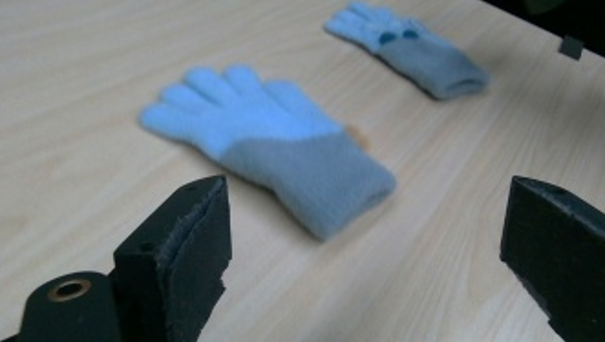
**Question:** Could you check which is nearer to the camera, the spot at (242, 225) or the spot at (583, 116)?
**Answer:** The spot at (242, 225)

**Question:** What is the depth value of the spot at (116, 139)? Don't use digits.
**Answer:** Two hundred six millimetres

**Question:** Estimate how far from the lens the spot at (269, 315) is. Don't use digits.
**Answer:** One hundred fifty-five millimetres

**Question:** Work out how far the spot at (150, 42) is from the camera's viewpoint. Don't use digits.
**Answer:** Two hundred sixty-eight millimetres

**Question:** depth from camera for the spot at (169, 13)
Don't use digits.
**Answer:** Two hundred ninety-seven millimetres

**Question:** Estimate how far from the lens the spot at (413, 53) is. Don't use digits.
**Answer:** Two hundred eighty-six millimetres

